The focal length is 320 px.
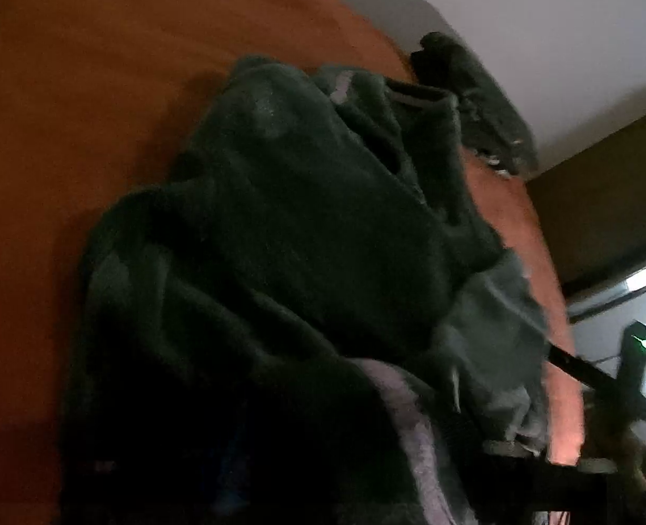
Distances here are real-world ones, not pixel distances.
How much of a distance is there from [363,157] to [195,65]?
0.553ft

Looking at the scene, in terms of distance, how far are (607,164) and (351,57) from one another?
124.7 cm

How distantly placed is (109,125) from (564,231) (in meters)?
1.446

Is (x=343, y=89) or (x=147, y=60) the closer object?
(x=147, y=60)

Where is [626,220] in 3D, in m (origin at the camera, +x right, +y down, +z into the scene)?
(1.152, -0.208, 0.830)

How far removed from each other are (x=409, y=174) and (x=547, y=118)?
1162 millimetres

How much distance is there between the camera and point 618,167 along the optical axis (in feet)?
2.884

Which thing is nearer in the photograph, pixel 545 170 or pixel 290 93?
pixel 290 93

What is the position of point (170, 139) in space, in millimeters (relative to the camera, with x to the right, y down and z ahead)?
(-99, -81, 183)

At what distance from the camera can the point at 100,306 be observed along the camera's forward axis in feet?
0.338

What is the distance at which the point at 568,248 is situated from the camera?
3.413 feet

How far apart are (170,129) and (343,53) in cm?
35.0

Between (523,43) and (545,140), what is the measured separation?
18.85 inches

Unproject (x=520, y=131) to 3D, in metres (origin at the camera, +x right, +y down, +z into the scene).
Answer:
(0.461, -0.331, 0.630)

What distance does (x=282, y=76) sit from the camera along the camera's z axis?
7.35 inches

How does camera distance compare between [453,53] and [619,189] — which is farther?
[619,189]

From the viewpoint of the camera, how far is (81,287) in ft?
0.378

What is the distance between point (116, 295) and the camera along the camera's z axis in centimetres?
10.7

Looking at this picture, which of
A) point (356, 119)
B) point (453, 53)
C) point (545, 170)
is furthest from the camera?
point (545, 170)

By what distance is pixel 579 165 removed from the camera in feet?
3.441

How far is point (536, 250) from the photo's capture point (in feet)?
2.120

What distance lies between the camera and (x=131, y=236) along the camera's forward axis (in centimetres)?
12.7

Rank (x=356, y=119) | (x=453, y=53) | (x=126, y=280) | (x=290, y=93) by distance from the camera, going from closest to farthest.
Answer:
(x=126, y=280)
(x=290, y=93)
(x=356, y=119)
(x=453, y=53)
